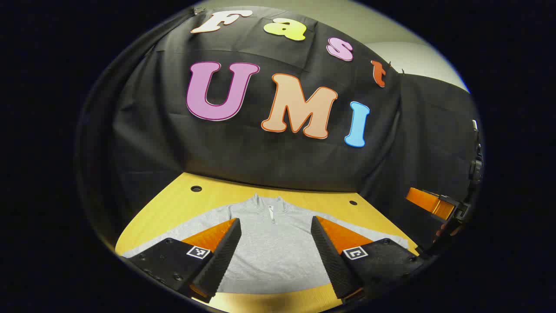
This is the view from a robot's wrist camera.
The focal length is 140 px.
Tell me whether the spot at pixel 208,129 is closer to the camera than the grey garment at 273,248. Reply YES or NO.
NO.

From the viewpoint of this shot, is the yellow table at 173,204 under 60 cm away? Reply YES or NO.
YES.

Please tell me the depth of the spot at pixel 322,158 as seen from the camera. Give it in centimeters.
66.9

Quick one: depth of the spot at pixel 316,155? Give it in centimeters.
65.8

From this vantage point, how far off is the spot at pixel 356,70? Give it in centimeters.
52.6

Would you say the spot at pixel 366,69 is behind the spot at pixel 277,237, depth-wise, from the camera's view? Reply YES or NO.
YES.

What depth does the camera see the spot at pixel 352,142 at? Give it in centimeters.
67.1

